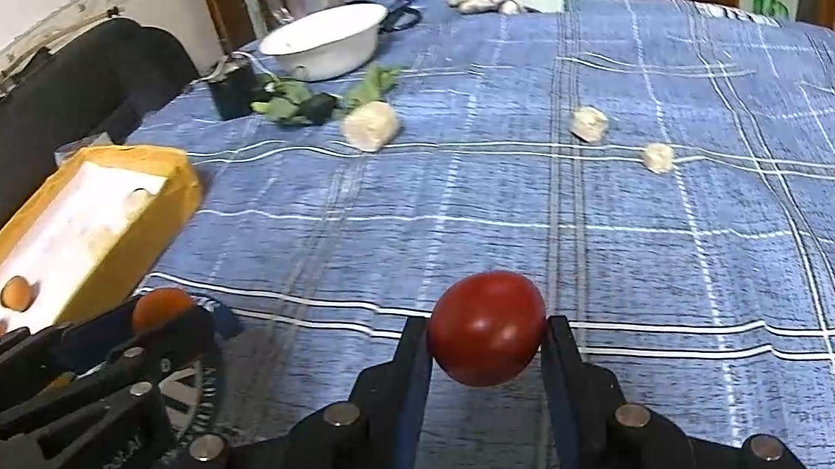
**Question:** The red tomato at pixel (487, 328) needs to end up where the pale lumps at pixel (371, 126) is; how far left/right, up/down and forward/back should it go by the camera's axes? [mm] Count left and down and forward as positive.
**Answer:** [86, -97, 231]

**Question:** Is the red tomato at pixel (487, 328) too wide for fingers limited to a 40 millimetres opening?
**Answer:** nope

